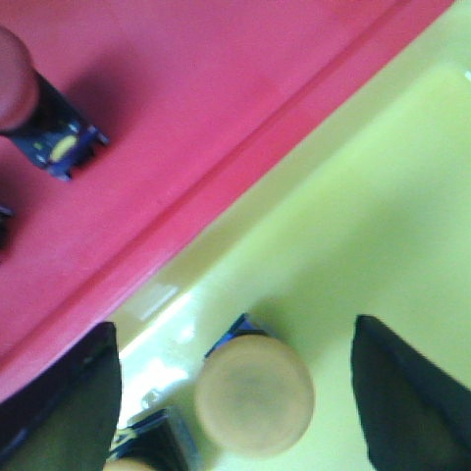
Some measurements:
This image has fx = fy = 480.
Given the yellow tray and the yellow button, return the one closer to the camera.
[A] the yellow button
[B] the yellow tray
[A] the yellow button
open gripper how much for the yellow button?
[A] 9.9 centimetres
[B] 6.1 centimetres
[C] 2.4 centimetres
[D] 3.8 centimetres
[D] 3.8 centimetres
